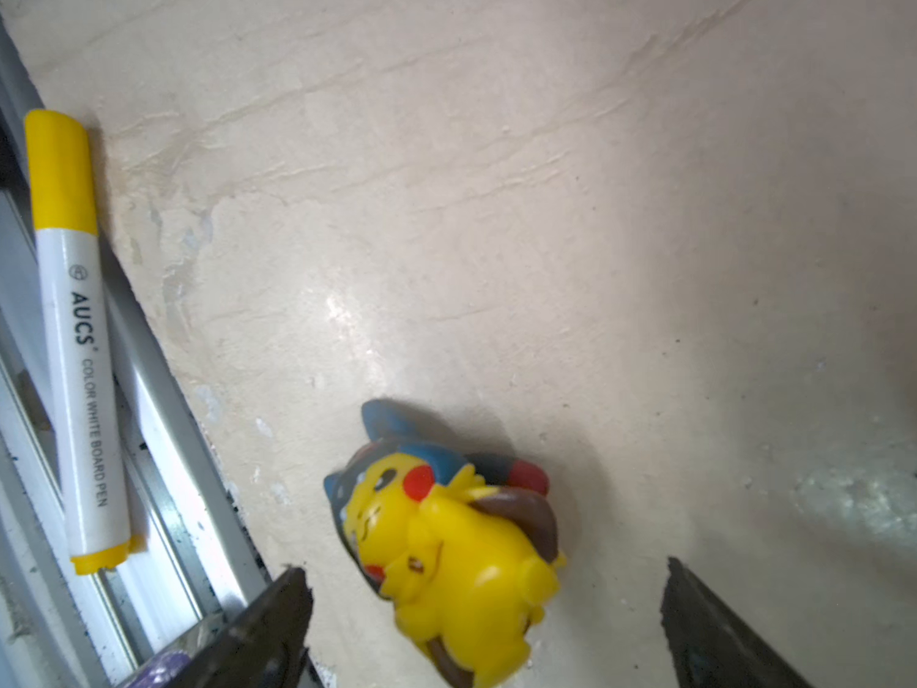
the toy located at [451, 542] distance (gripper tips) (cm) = 1.7
